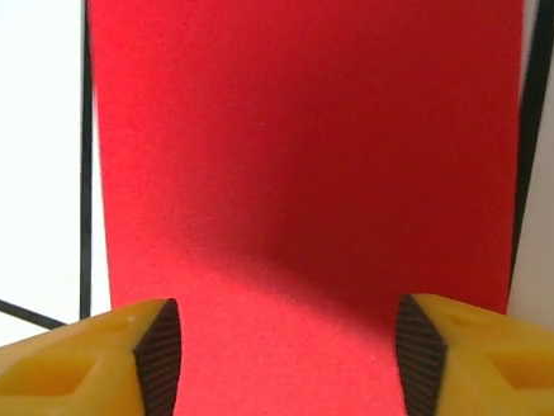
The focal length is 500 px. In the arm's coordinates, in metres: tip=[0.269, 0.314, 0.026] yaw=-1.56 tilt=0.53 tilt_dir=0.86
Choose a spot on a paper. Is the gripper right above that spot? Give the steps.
Paper: at (303, 83)
Going straight down, the gripper lands at: (320, 285)
Error right in the picture: about -0.004 m
Error up in the picture: about 0.043 m
Picture right, in the arm's axes = (cos(yaw), sin(yaw)) = (cos(-1.56), sin(-1.56)) = (0.011, -1.000)
Picture up, in the arm's axes = (-sin(yaw), cos(yaw)) = (1.000, 0.011)
Move = error right * picture right + error up * picture up = -0.004 * (0.011, -1.000) + 0.043 * (1.000, 0.011) = (0.043, 0.004) m
Target = tip + move = (0.269, 0.314) + (0.043, 0.004) = (0.312, 0.318) m
Distance to move = sqrt(0.043^2 + 0.004^2) = 0.043 m
Lined up (within 0.02 m)? 0.043 >= 0.02, so no
